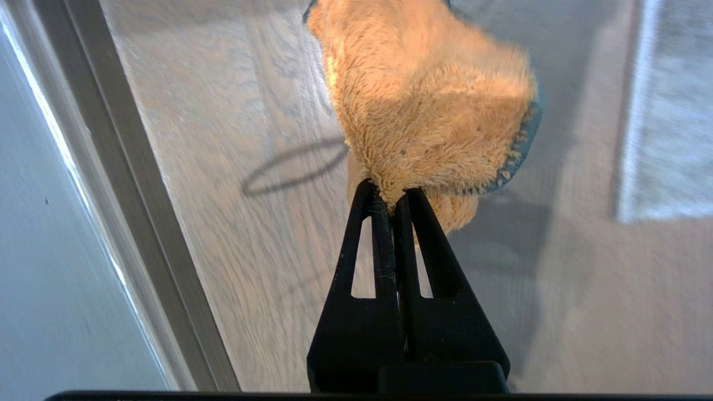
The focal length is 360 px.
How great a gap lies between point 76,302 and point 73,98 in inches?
5.91

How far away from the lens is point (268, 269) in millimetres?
373

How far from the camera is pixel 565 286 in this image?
0.34 m

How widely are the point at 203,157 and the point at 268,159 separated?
61mm

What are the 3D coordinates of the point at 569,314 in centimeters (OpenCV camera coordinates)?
(20.8, 10.6, 35.4)

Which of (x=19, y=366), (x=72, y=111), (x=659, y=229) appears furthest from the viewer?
(x=659, y=229)

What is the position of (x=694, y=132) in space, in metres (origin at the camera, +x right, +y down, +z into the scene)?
(0.248, -0.054, 0.264)

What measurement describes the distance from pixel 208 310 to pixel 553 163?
0.37 meters

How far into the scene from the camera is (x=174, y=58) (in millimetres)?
294

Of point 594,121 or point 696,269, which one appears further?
point 696,269

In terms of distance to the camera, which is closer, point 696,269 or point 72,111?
point 72,111

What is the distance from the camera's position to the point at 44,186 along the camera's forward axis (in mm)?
247

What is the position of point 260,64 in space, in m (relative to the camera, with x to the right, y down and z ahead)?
(-0.077, -0.113, 0.289)

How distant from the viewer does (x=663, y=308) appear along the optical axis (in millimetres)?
337

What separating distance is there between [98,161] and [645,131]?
1.361ft

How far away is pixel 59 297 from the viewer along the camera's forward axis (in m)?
0.26

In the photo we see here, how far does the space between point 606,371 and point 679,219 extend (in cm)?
18.1

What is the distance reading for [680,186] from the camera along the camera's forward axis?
0.28 meters

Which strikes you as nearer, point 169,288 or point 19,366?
point 19,366

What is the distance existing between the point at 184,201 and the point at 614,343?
447mm

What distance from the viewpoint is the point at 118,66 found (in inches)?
11.71

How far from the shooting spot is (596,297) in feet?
1.12

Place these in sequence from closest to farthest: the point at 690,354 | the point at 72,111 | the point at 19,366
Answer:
the point at 19,366, the point at 72,111, the point at 690,354
